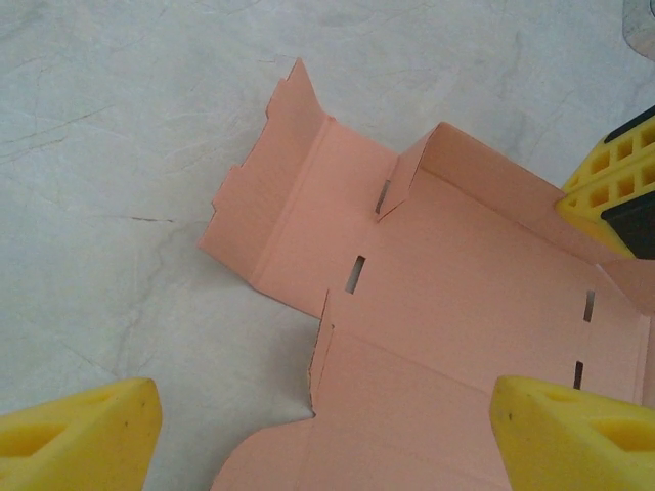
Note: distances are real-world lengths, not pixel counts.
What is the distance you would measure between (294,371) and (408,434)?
0.06m

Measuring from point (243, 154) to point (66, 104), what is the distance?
0.08 metres

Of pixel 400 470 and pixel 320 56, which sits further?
pixel 320 56

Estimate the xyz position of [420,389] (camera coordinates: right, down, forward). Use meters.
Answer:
(0.048, 0.069, 0.194)

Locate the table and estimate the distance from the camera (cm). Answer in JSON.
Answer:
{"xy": [123, 154], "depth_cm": 18.6}

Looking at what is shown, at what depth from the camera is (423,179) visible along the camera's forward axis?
22.9 cm

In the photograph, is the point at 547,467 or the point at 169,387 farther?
the point at 169,387

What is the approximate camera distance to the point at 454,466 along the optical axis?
18.8 cm

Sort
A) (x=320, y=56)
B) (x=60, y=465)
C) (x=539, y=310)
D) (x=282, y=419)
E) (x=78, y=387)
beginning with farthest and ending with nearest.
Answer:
1. (x=320, y=56)
2. (x=539, y=310)
3. (x=282, y=419)
4. (x=78, y=387)
5. (x=60, y=465)

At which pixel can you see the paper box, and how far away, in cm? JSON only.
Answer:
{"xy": [441, 338], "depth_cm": 20.4}

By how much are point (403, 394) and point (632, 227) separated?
12.4 centimetres

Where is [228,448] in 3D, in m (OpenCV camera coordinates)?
(-0.037, 0.080, 0.158)

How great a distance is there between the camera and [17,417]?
0.07 m

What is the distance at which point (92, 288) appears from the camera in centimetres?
16.2

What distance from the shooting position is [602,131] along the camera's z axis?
340 mm

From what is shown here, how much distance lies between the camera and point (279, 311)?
0.19m

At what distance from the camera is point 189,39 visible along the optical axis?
0.22 meters

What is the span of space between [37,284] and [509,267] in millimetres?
234

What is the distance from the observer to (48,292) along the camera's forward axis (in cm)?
15.6
